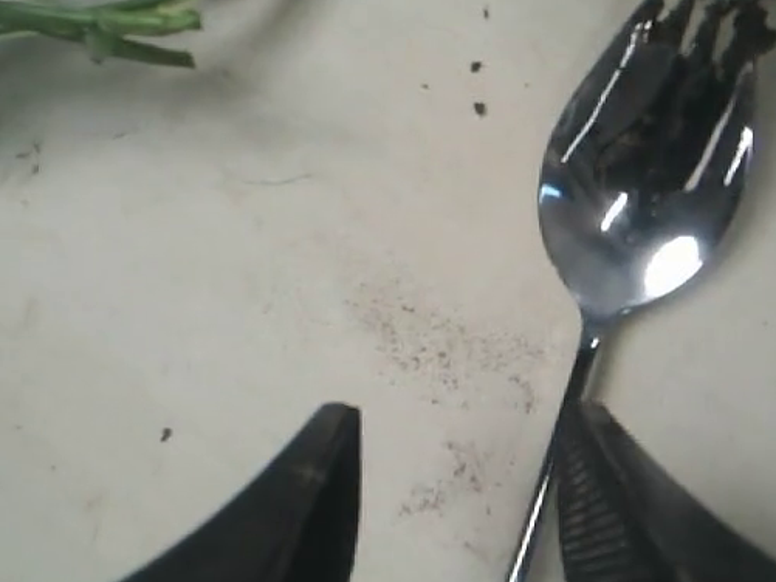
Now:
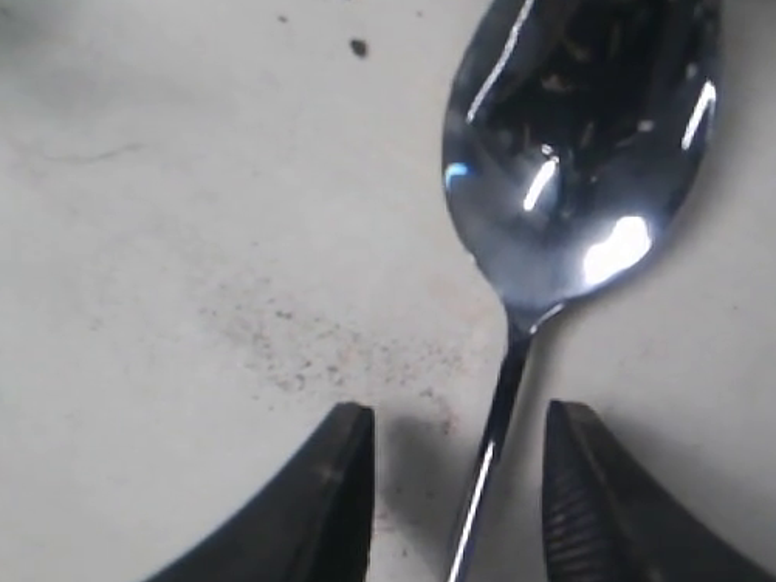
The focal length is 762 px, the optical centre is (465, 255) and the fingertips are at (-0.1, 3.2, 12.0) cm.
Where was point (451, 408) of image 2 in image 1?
[533, 392]
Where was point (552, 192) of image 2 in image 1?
[623, 219]
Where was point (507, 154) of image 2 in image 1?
[592, 186]
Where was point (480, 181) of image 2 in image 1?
[572, 206]
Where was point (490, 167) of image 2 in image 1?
[579, 196]
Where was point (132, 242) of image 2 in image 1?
[299, 247]
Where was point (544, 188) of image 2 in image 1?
[617, 215]
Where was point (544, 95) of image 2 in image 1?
[619, 147]
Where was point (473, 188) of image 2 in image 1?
[563, 213]
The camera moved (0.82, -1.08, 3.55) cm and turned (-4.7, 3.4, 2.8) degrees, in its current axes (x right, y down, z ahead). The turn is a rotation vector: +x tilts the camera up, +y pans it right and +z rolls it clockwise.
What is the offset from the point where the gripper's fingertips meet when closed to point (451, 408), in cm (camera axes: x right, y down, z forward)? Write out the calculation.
In image 1: (533, 392)
Lens distortion: small
Without the rotation = (533, 392) rotated by (4.7, -3.4, -2.8) degrees = (492, 326)
Disparity in y = 326 - 408 = -82 px
Pixels from centre = 326 - 255 = 71 px
Depth = (focal length · move down - pixels from centre · move ahead) / disparity = (762 · (-1.08) - 71 · 3.55) / (-82) = (-822.96 - 252.05) / (-82) = -1075.01 / (-82) = 13.1 cm
Right of the camera = (x - centre x) · depth / focal length = (451 - 465) · 13.1 / 762 = -0.2 cm
Down from the camera = (y - centre y) · depth / focal length = (408 - 255) · 13.1 / 762 = 2.6 cm
Offset = (right, down, depth) - fingertips = (-0.2, 2.6, 13.1) - (-0.1, 3.2, 12.0) = (-0.1, -0.6, 1.1) cm
Between the fingers? maybe
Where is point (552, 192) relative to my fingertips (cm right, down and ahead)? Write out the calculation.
In image 1: (623, 219)
Lens distortion: small
Without the rotation = (623, 219) rotated by (4.7, -3.4, -2.8) degrees = (574, 150)
Disparity in y = 150 - 192 = -42 px
Pixels from centre = 150 - 255 = -105 px
Depth = (focal length · move down - pixels from centre · move ahead) / disparity = (762 · (-1.08) - (-105) · 3.55) / (-42) = (-822.96 - (-372.75)) / (-42) = -450.21 / (-42) = 10.7 cm
Right of the camera = (x - centre x) · depth / focal length = (552 - 465) · 10.7 / 762 = 1.2 cm
Down from the camera = (y - centre y) · depth / focal length = (192 - 255) · 10.7 / 762 = -0.9 cm
Offset = (right, down, depth) - fingertips = (1.2, -0.9, 10.7) - (-0.1, 3.2, 12.0) = (1.3, -4.1, -1.3) cm
Between the fingers? no
